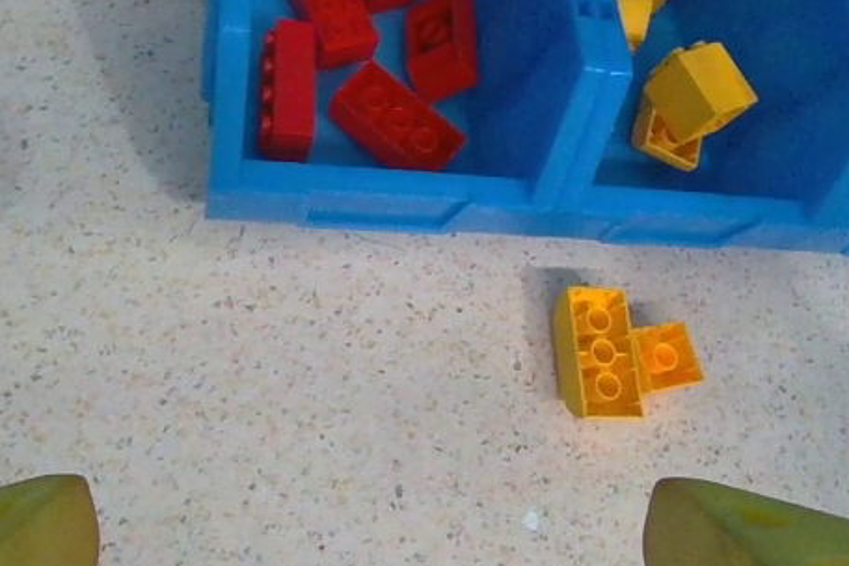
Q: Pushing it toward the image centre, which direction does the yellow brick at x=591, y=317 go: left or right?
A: Left
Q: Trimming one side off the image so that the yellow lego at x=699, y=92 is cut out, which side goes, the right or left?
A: Right
